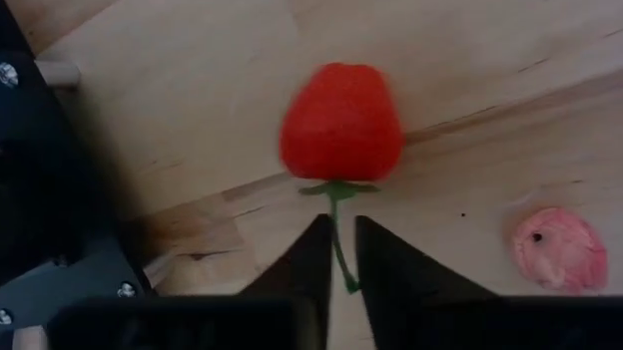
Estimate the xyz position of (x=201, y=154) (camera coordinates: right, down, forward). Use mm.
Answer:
(-51, -10, 148)

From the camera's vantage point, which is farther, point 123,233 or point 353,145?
point 123,233

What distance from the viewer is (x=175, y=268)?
6.92 inches

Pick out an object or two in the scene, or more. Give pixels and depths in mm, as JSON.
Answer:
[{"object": "round red fruit", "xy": [339, 121], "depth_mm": 90}]

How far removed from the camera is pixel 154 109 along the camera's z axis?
0.487ft

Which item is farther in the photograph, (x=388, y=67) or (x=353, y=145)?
(x=388, y=67)

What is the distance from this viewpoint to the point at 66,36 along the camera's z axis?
15.1cm

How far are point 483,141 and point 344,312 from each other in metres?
0.10

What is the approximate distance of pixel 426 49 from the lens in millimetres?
109

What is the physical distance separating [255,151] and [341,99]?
0.06 m

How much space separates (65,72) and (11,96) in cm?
2.3

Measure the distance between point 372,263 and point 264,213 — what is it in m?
0.07

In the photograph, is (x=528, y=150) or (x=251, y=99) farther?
(x=251, y=99)

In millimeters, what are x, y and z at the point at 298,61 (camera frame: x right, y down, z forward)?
(-5, -43, 123)

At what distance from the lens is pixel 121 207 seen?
0.17 m

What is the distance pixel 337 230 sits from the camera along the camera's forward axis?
0.14 meters

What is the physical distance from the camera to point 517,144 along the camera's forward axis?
0.11 meters

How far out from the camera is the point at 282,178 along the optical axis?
0.459ft
